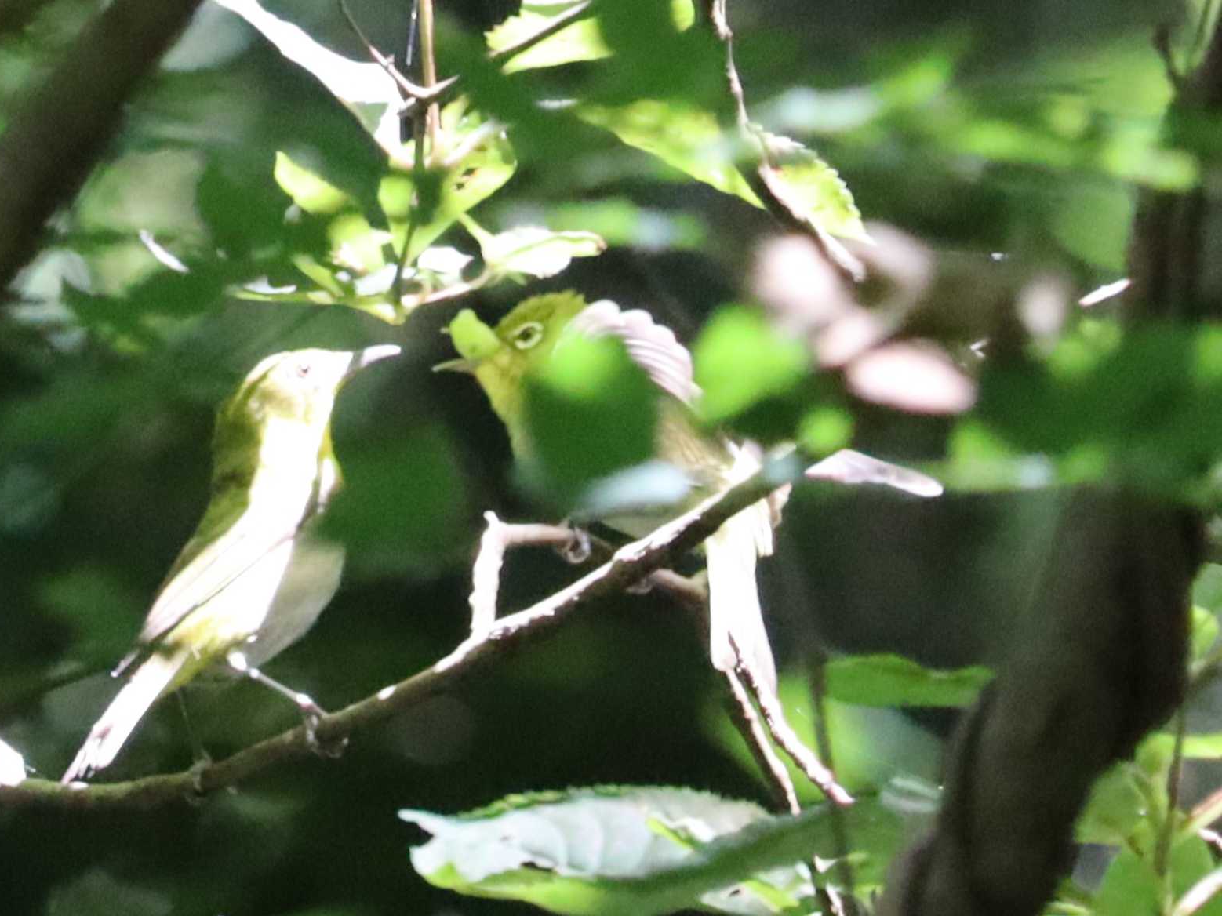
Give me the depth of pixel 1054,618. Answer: Looks like 14.0 inches.
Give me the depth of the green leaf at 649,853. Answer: Looks like 18.0 inches.
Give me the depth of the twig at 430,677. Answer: Looks like 23.8 inches.
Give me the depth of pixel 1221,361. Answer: Looks like 12.8 inches.
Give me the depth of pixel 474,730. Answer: Looks like 34.7 inches.
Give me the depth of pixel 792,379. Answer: Looks like 13.3 inches.
